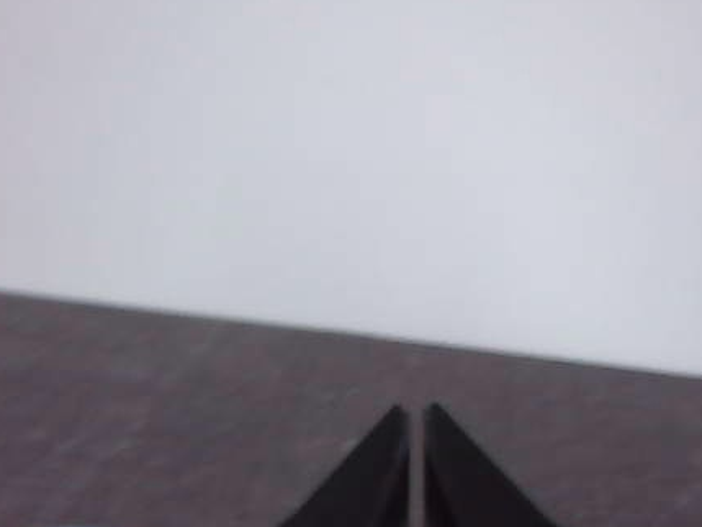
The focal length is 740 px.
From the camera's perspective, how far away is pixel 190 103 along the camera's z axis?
730 millimetres

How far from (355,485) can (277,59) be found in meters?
0.649

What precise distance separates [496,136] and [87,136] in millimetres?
405

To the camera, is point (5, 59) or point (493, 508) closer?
point (493, 508)

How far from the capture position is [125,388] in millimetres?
660

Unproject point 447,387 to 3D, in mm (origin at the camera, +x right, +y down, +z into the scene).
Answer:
(91, 117, 694)

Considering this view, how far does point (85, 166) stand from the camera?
2.533 ft

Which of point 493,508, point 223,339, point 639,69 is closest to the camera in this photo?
point 493,508

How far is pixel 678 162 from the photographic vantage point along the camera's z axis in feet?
2.201

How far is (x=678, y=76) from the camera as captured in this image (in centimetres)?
64.5

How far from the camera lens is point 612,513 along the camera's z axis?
0.533 m

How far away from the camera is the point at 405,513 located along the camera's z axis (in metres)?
0.108

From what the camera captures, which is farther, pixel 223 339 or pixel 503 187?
pixel 223 339

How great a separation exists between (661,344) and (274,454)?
0.414 m

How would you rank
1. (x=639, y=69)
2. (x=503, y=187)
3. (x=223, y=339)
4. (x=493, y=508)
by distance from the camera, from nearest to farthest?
(x=493, y=508) < (x=639, y=69) < (x=503, y=187) < (x=223, y=339)

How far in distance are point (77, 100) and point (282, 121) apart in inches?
8.01

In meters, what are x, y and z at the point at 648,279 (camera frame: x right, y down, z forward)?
(0.296, 0.016, 0.714)

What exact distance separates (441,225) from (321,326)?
17.1cm

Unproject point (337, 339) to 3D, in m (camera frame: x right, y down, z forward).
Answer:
(-0.013, 0.080, 0.774)

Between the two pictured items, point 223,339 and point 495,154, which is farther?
point 223,339

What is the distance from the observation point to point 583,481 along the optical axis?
1.858 ft

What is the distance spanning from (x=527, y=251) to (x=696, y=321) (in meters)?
0.186

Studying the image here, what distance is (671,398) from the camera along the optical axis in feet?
2.303
